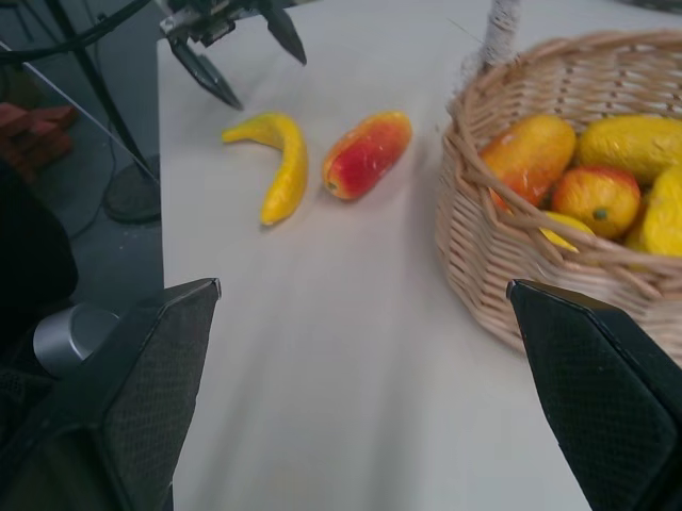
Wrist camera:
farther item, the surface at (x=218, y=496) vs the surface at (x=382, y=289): the surface at (x=382, y=289)
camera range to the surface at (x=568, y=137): 29 centimetres
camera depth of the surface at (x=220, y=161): 40 centimetres
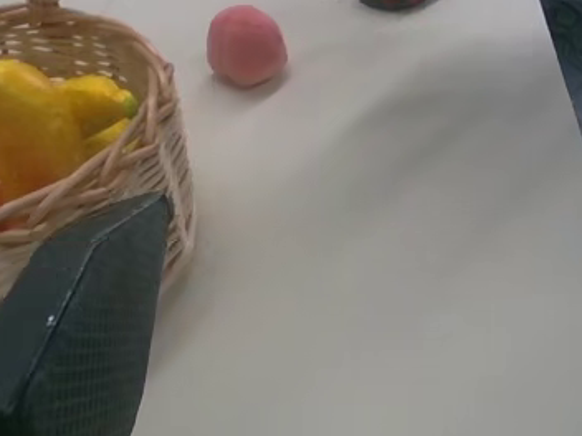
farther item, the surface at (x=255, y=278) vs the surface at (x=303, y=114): the surface at (x=303, y=114)
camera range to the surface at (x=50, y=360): 6 centimetres
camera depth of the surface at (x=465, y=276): 34 centimetres
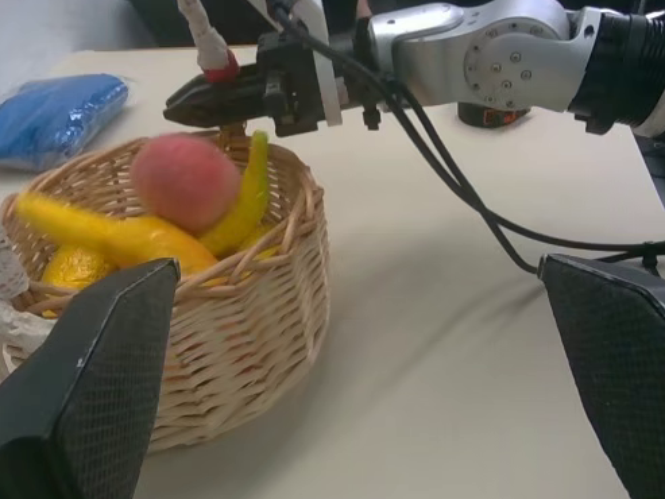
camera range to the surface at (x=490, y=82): 30 centimetres
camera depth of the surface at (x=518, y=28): 28 centimetres
